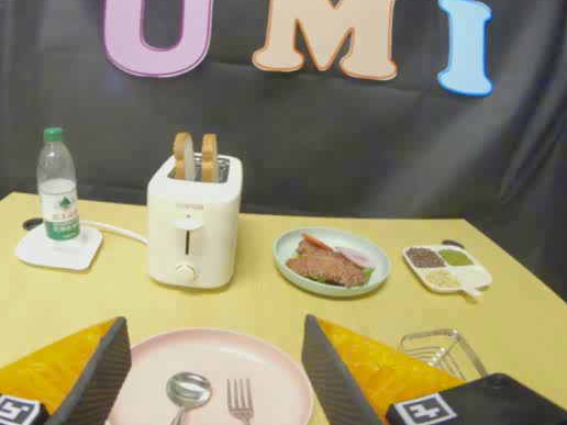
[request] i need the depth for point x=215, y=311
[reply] Around 469 mm.
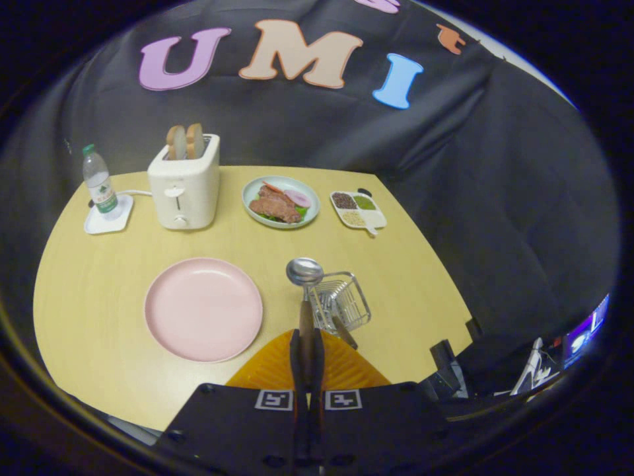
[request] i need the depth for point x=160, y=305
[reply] Around 291 mm.
